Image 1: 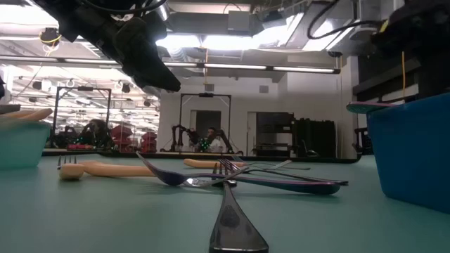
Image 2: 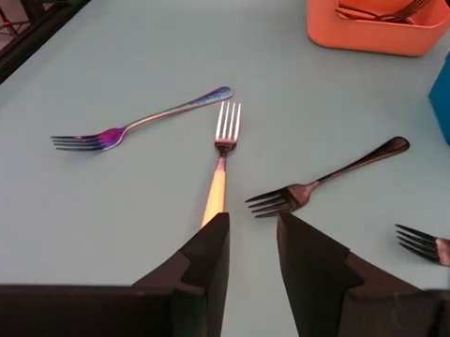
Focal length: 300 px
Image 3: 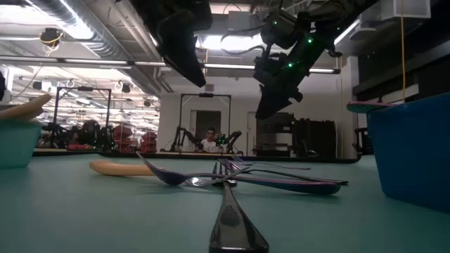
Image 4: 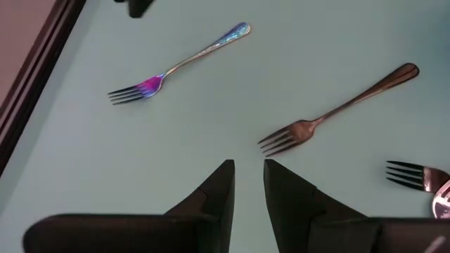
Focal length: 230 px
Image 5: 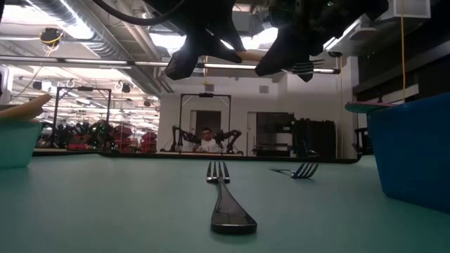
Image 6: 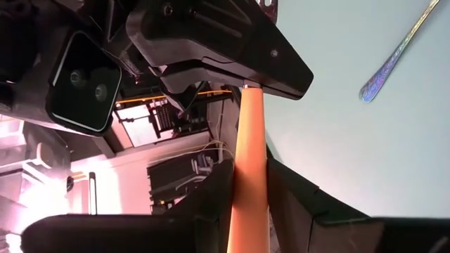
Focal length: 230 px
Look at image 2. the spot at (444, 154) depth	33.0 centimeters
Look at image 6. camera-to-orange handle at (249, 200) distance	9.0 centimeters
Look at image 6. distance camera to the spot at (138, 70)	12.3 centimeters
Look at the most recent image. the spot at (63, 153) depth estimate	344.4 centimeters
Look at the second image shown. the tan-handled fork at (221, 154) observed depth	30.9 centimeters
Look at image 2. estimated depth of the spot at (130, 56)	41.1 centimeters
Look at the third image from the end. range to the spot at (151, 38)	32.9 centimeters
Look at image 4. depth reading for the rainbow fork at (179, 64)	30.9 centimeters
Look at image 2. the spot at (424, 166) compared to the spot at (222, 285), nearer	The spot at (222, 285)
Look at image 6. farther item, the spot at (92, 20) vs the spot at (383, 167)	The spot at (383, 167)
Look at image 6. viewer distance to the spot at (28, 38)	8.7 centimeters
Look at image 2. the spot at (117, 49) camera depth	41.8 centimeters
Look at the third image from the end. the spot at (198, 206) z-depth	6.2 centimeters
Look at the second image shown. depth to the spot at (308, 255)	7.5 centimeters
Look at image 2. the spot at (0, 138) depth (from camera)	31.4 centimeters
